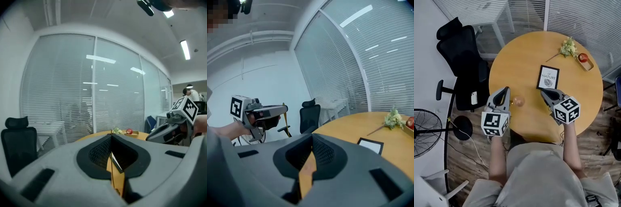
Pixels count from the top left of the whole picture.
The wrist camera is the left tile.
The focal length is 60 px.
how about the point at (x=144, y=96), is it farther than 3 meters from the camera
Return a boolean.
false
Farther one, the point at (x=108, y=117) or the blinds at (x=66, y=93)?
the point at (x=108, y=117)
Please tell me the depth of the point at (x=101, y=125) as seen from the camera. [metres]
about 0.839 meters
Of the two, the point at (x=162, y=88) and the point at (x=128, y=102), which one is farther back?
the point at (x=162, y=88)
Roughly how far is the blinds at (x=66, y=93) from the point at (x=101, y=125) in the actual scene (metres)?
about 0.627 meters
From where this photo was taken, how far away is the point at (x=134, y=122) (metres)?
about 1.056 meters
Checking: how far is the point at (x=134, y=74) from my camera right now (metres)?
about 1.048 meters
